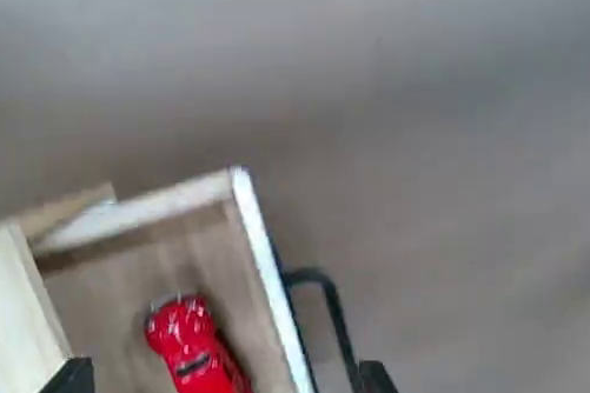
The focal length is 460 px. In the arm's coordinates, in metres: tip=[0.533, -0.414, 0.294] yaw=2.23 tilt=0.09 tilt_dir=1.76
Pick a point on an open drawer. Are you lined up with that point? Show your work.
Open drawer: at (263, 282)
Where the gripper would land: (225, 221)
Gap right in the picture ≈ 0.024 m
Gap up in the picture ≈ -0.013 m
Picture right, in the arm's axes = (cos(yaw), sin(yaw)) = (cos(2.23), sin(2.23)) = (-0.612, 0.790)
Picture up, in the arm's axes = (-sin(yaw), cos(yaw)) = (-0.790, -0.612)
Move = gap right × picture right + gap up × picture up = 0.024 × (-0.612, 0.790) + (-0.013) × (-0.790, -0.612) = (-0.004, 0.027) m
Target = tip + move = (0.533, -0.414) + (-0.004, 0.027) = (0.529, -0.387) m
Length of the move = √((-0.004)² + 0.027²) = 0.027 m
Lined up (within 0.02 m)? 0.027 ≥ 0.02, so no
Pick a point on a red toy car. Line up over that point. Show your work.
Red toy car: at (200, 366)
Where the gripper would land: (225, 221)
Gap right in the picture ≈ -0.018 m
Gap up in the picture ≈ -0.079 m
Picture right, in the arm's axes = (cos(yaw), sin(yaw)) = (cos(2.23), sin(2.23)) = (-0.612, 0.790)
Picture up, in the arm's axes = (-sin(yaw), cos(yaw)) = (-0.790, -0.612)
Move = gap right × picture right + gap up × picture up = -0.018 × (-0.612, 0.790) + (-0.079) × (-0.790, -0.612) = (0.073, 0.034) m
Target = tip + move = (0.533, -0.414) + (0.073, 0.034) = (0.606, -0.380) m
Length of the move = √(0.073² + 0.034²) = 0.081 m
Lined up to begin with (within 0.02 m)? 0.081 ≥ 0.02, so no
